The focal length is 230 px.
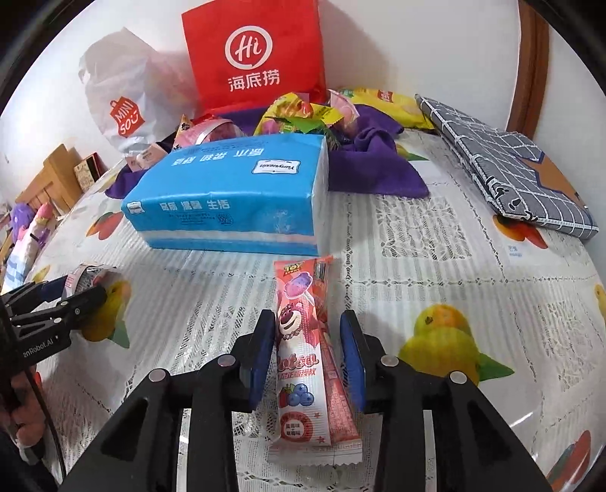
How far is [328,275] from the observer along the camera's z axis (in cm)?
14.8

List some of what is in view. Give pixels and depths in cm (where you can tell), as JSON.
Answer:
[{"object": "folded grey checked cloth", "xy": [508, 167]}, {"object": "long pink Lotso candy packet", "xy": [307, 356], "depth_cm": 9.3}]

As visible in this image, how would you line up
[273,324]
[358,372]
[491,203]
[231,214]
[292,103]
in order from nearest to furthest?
1. [358,372]
2. [273,324]
3. [231,214]
4. [491,203]
5. [292,103]

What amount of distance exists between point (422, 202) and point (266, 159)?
14.1 cm

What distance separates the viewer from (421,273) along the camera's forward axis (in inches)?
5.59

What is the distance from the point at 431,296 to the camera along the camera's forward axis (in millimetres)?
130

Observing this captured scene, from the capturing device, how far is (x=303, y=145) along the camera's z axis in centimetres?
14.6

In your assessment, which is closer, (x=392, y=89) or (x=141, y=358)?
(x=141, y=358)

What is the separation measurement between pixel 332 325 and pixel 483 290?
108 millimetres

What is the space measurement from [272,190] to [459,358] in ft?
0.459

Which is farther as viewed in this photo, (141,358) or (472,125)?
(472,125)

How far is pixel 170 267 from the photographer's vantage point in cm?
16.2

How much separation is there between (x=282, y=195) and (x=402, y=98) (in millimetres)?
384

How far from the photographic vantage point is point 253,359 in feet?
0.258

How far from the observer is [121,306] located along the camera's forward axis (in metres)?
0.139

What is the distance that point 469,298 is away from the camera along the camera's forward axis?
0.125 meters

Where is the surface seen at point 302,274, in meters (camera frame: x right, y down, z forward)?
(-0.003, 0.009, 0.124)

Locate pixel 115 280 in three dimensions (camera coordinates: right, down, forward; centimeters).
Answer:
(-17.4, 2.0, 15.7)
